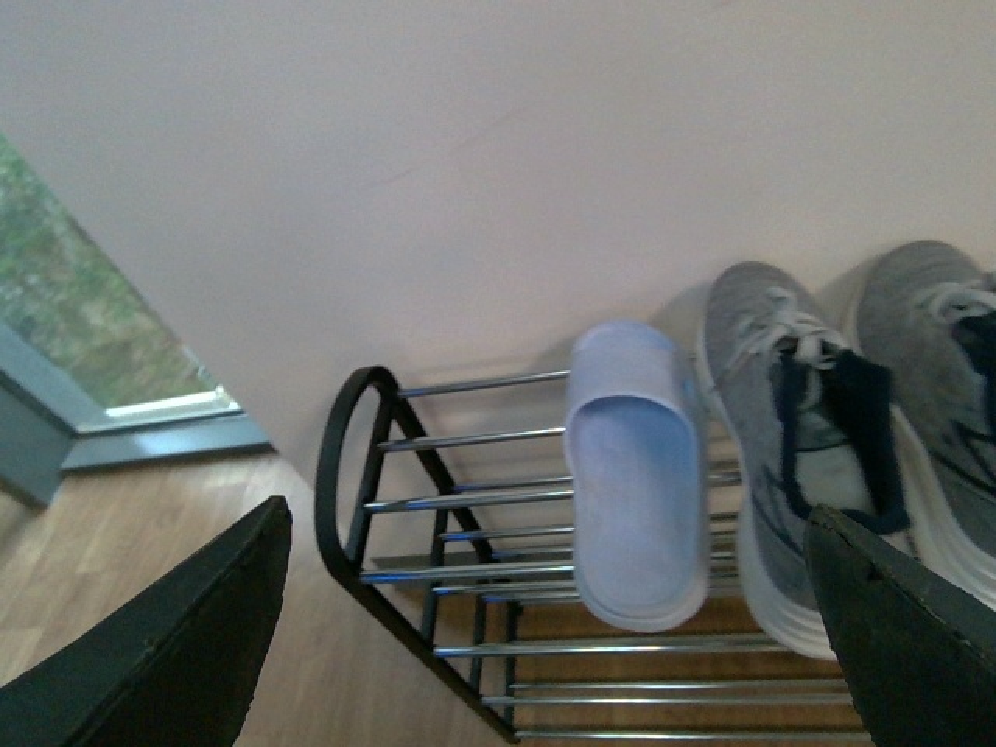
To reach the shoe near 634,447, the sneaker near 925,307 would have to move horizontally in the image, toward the left.
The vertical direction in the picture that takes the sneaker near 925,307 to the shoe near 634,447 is down.
